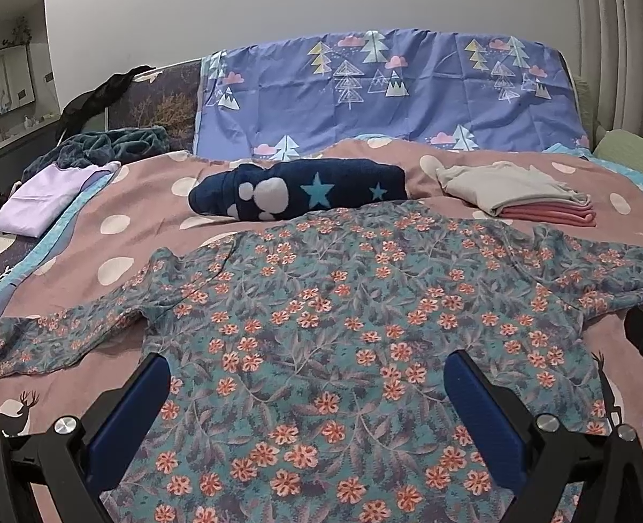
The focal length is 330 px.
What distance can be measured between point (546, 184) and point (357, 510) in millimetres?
578

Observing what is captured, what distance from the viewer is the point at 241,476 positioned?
185mm

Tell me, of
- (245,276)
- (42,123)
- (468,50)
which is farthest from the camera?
(42,123)

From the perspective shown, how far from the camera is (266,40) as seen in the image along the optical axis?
3.509 ft

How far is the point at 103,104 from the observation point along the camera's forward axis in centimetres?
104.6

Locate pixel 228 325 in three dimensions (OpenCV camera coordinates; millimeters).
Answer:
(-91, 63, 309)

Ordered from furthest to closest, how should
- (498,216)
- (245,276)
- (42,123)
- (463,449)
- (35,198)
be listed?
(42,123), (35,198), (498,216), (245,276), (463,449)

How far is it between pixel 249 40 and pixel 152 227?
960 mm

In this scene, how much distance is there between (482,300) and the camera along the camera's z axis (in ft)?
1.003

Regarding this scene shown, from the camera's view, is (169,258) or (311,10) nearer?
(169,258)

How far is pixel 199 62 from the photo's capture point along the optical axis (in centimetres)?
103.4

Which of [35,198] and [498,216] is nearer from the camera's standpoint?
[498,216]

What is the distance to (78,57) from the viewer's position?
110.5 centimetres

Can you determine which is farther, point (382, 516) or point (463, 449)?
point (463, 449)

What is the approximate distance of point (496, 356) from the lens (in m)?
0.248

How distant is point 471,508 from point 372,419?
10.1cm

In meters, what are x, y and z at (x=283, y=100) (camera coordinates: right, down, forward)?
(-0.128, -0.555, 1.034)

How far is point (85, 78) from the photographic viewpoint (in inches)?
45.99

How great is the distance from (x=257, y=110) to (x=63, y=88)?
4.186 feet

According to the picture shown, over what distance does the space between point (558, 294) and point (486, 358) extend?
0.405 feet

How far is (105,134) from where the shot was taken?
936 millimetres

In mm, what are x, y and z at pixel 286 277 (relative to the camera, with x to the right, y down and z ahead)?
(-39, 17, 369)

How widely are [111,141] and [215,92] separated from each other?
43.1 centimetres
